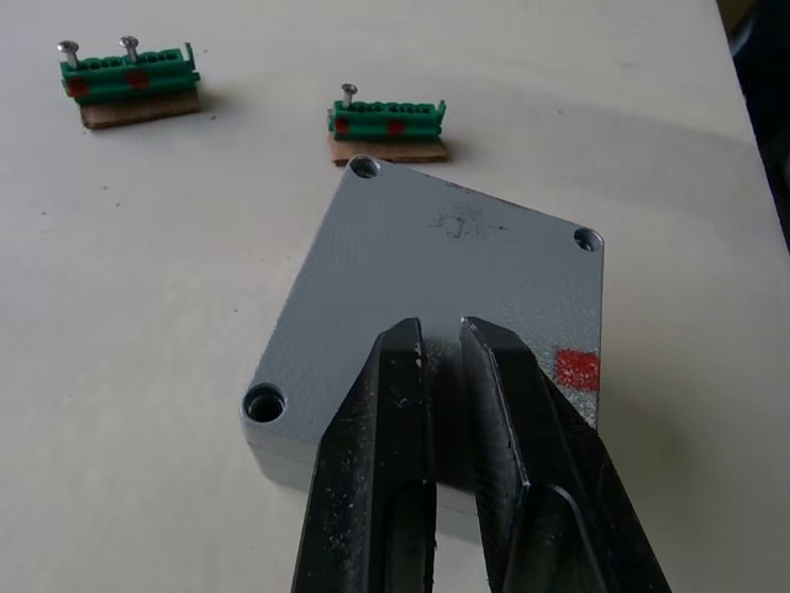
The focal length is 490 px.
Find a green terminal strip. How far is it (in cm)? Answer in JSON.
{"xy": [100, 79], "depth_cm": 18.3}
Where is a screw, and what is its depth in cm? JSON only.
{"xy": [67, 48], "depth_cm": 17.3}
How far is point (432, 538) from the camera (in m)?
0.063
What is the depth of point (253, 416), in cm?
9.4
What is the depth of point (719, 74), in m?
0.293
